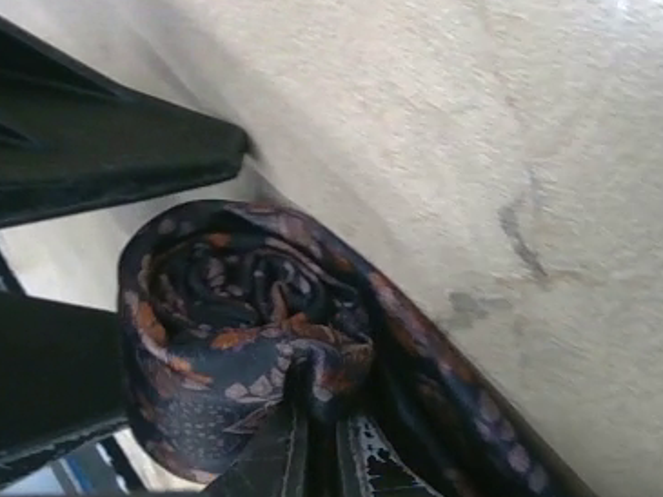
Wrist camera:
Operator: Estimate how far from the lens point (x=616, y=11) is. I need it in cm.
Robot: 8.5cm
Operator: How far is point (x=188, y=352) from me, looking through this camera, in cm?
Robot: 13.5cm
Operator: Compute the depth of point (x=211, y=287) in camera coordinates. I need it in cm.
Robot: 14.2cm
Operator: Compute the norm of the vector from point (x=211, y=287) to point (x=42, y=347). I need it in cm.
Robot: 7.6cm
